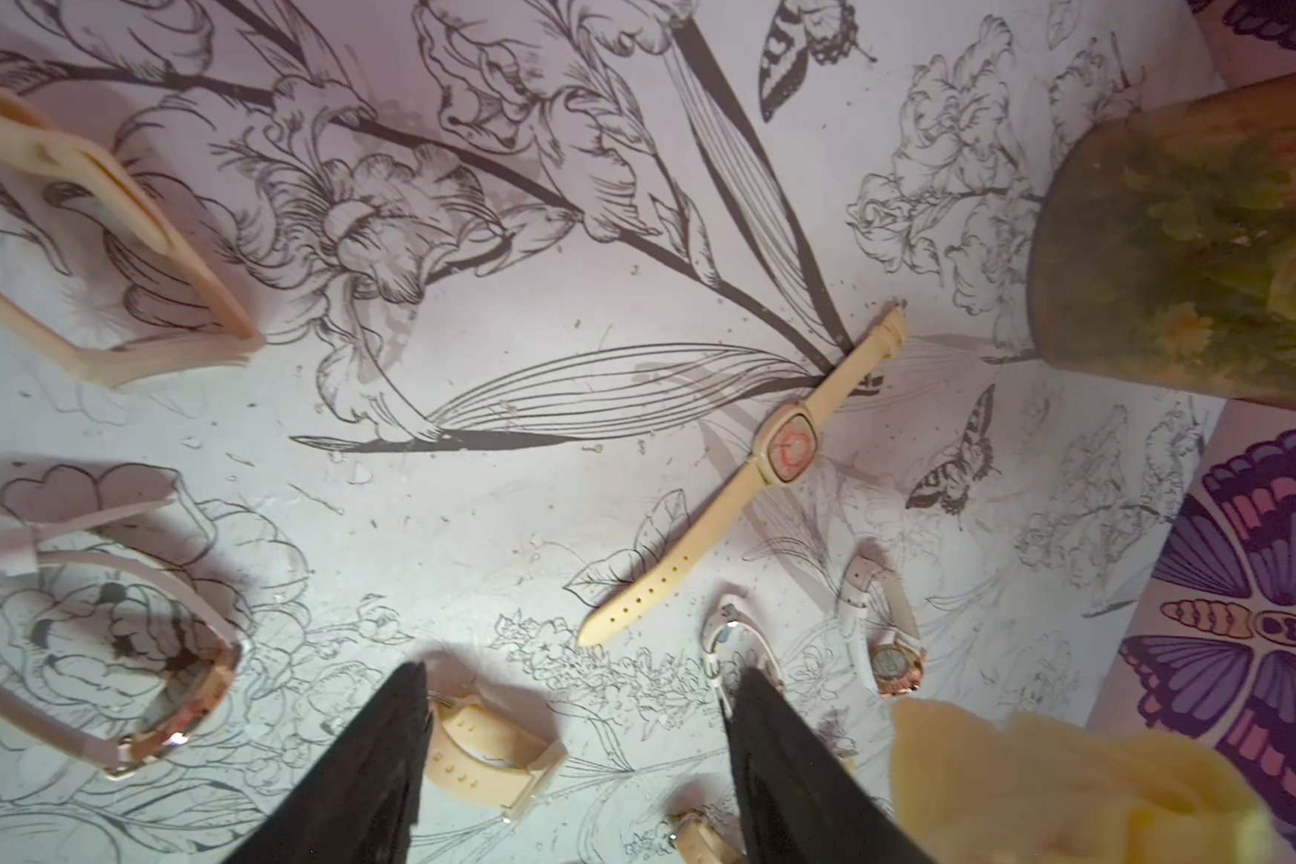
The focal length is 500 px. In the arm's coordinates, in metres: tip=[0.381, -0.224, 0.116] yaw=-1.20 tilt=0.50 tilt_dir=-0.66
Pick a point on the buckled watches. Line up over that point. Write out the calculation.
Buckled watches: pixel (188, 710)
Where the gripper would land: (464, 498)
Offset right in the picture ≈ -0.083 m
Offset up in the picture ≈ -0.035 m
Picture right, in the arm's axes = (cos(yaw), sin(yaw)) = (cos(-1.20), sin(-1.20)) = (0.362, -0.932)
Picture up, in the arm's axes = (-sin(yaw), cos(yaw)) = (0.932, 0.362)
Move = offset right × picture right + offset up × picture up = -0.083 × (0.362, -0.932) + (-0.035) × (0.932, 0.362) = (-0.063, 0.065) m
Target = tip + move = (0.381, -0.224) + (-0.063, 0.065) = (0.318, -0.159) m
Distance to move = √((-0.063)² + 0.065²) = 0.091 m
Lined up to begin with (within 0.02 m)? 0.091 ≥ 0.02, so no
